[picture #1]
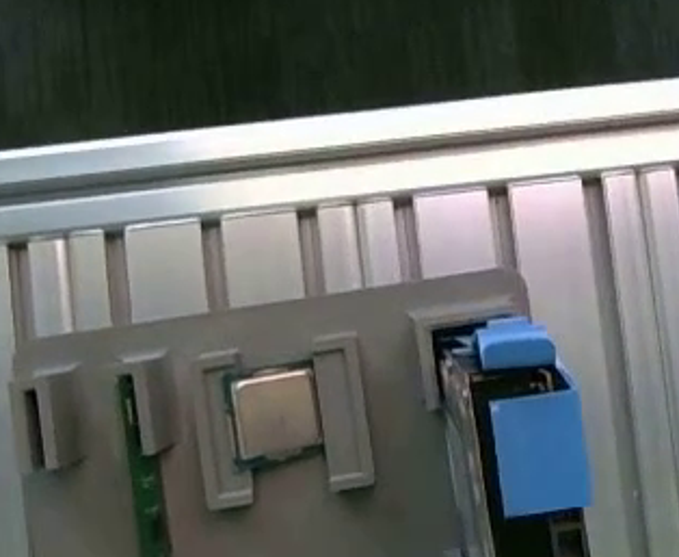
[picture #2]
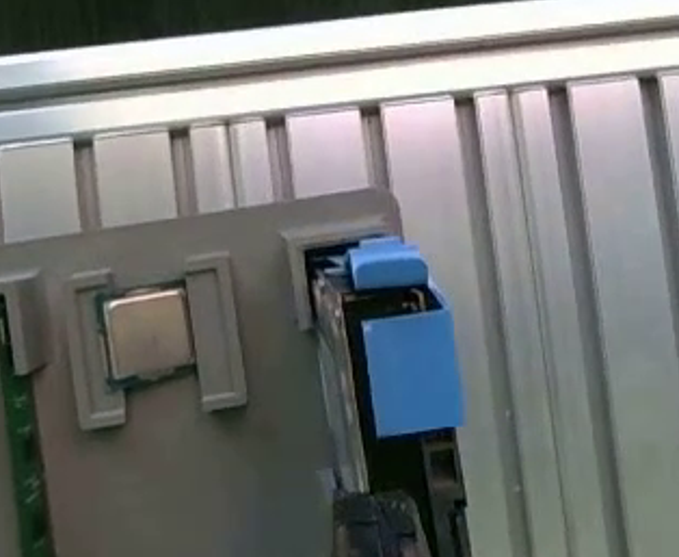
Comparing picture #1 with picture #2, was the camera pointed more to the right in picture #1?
no
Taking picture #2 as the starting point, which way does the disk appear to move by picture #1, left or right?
right
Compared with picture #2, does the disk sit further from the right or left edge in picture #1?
left
